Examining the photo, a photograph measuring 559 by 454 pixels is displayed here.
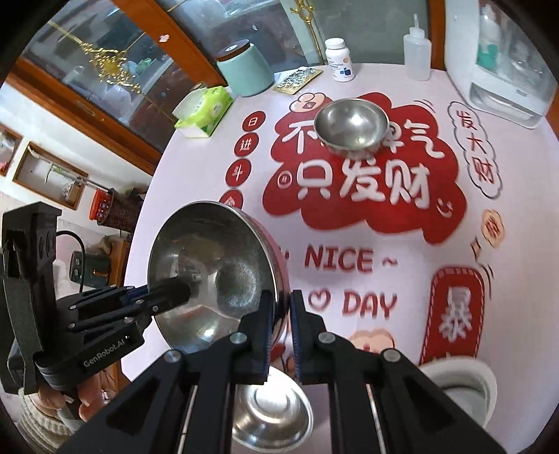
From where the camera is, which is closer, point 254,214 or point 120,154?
point 254,214

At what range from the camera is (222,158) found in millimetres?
411

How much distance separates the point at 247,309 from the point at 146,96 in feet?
3.077

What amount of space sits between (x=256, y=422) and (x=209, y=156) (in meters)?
0.524

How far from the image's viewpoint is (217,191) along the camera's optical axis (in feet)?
1.272

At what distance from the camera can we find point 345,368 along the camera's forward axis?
61 millimetres

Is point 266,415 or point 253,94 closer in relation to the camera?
point 266,415

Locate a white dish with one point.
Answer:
[468, 377]

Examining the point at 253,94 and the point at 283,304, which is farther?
the point at 253,94

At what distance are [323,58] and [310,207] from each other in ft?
1.481

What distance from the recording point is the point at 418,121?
0.911 feet

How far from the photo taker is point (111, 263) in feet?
3.778

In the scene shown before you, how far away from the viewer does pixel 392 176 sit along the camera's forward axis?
0.276 m

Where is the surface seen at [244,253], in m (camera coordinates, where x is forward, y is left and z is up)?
(0.167, 0.029, -0.010)

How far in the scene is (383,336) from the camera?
229 millimetres

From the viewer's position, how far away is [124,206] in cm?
110.5

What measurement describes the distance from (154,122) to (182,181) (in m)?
0.900

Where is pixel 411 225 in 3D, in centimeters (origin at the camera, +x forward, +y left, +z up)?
(25.0, -17.8, 2.1)
